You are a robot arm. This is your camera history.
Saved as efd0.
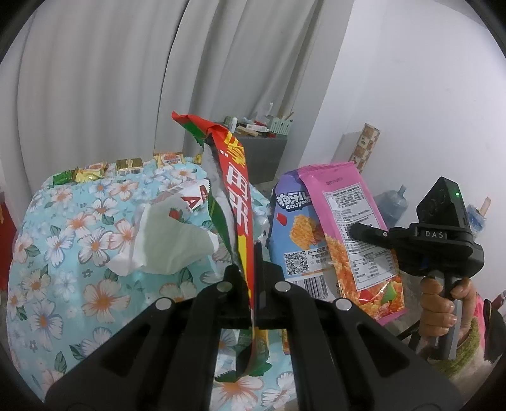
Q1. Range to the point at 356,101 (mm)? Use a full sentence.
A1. In this image, the depth of the point at 356,101 is roughly 1497 mm.

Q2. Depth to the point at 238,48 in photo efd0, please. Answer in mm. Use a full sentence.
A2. Relative to the camera, the point at 238,48 in photo efd0 sits at a depth of 984 mm.

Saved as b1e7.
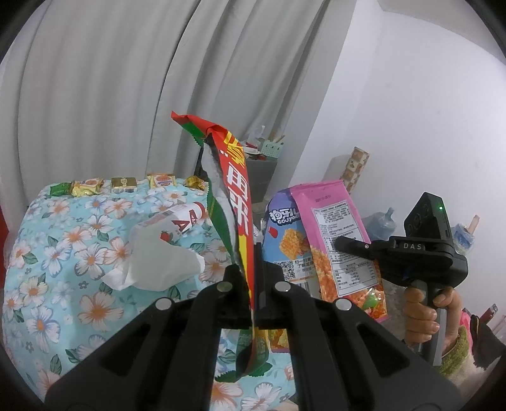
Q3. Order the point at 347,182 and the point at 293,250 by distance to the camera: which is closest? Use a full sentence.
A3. Depth-wise, of the point at 347,182 and the point at 293,250, the nearer is the point at 293,250.

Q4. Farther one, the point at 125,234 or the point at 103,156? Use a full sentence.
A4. Of the point at 125,234 and the point at 103,156, the one with the larger depth is the point at 103,156.

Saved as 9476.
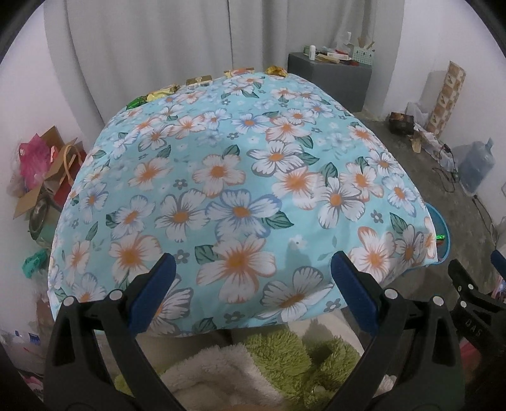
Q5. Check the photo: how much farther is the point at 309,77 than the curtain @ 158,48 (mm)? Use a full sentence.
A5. Relative to the camera, the point at 309,77 is deeper than the curtain @ 158,48 by 244 mm.

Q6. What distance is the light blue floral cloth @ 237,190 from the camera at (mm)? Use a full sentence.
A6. Seen from the camera, the light blue floral cloth @ 237,190 lies at a depth of 219 mm.

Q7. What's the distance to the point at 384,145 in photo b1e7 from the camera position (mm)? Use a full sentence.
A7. Judging by eye, the point at 384,145 in photo b1e7 is 1434 mm from the camera.

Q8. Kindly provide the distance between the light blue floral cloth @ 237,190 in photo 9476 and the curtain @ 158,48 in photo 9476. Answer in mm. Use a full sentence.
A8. The Euclidean distance from the light blue floral cloth @ 237,190 in photo 9476 to the curtain @ 158,48 in photo 9476 measures 1134 mm.

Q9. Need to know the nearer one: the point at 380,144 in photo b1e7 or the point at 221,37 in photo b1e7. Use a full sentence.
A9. Of the point at 380,144 in photo b1e7 and the point at 221,37 in photo b1e7, the camera is closer to the point at 221,37 in photo b1e7.

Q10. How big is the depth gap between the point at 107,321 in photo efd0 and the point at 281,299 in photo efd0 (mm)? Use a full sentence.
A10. The extra depth of the point at 107,321 in photo efd0 over the point at 281,299 in photo efd0 is 72 mm.

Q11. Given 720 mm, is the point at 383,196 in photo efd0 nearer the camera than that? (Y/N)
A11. N

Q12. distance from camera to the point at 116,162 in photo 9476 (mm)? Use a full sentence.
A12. Judging by eye, the point at 116,162 in photo 9476 is 275 mm from the camera.

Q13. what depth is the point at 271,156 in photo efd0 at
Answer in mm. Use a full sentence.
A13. The picture puts the point at 271,156 in photo efd0 at a depth of 1493 mm.

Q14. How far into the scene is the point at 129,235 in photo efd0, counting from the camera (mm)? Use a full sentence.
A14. In camera coordinates, the point at 129,235 in photo efd0 has a depth of 267 mm.

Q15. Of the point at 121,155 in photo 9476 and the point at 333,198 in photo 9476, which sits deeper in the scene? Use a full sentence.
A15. Ranking the point at 121,155 in photo 9476 and the point at 333,198 in photo 9476 by depth, the farther comes out as the point at 121,155 in photo 9476.

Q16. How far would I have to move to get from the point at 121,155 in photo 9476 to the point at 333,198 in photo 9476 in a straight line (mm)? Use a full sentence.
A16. The 3D distance between the point at 121,155 in photo 9476 and the point at 333,198 in photo 9476 comes to 344 mm.

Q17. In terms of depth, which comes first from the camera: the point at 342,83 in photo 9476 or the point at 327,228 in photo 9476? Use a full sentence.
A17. Looking at the point at 342,83 in photo 9476 and the point at 327,228 in photo 9476, what sits nearer the lens is the point at 327,228 in photo 9476.

